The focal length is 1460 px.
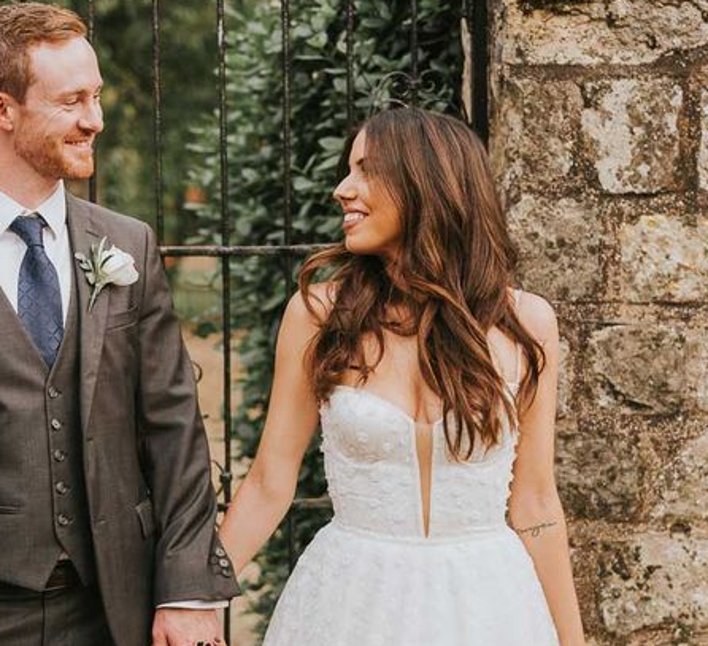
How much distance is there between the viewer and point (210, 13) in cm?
1242

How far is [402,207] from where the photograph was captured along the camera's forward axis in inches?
110

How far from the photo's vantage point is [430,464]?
283 cm

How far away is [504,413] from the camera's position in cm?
284

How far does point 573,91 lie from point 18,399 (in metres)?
1.44

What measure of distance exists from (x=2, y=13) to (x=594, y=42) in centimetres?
134

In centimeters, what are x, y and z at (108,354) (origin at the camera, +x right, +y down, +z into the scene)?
(-46, 6, 281)

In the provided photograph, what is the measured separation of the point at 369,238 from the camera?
2823 mm

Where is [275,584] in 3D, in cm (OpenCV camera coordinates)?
(-27, 92, 520)

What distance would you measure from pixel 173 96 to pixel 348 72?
9.34 metres

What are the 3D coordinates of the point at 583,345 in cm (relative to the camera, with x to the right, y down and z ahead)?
(53, 5, 339)

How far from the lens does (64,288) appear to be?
2.83 meters

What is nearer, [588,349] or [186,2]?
[588,349]

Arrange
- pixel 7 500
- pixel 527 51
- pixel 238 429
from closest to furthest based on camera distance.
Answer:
pixel 7 500 → pixel 527 51 → pixel 238 429

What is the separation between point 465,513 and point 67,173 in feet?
3.29

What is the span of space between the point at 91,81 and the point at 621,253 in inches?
51.1

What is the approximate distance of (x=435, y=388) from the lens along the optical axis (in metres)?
2.77

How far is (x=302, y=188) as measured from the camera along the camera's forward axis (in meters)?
4.54

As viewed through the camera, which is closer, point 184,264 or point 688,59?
point 688,59

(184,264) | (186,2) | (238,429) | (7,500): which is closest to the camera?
(7,500)

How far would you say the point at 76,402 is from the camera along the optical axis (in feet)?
9.11

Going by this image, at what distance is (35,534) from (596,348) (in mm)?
1353
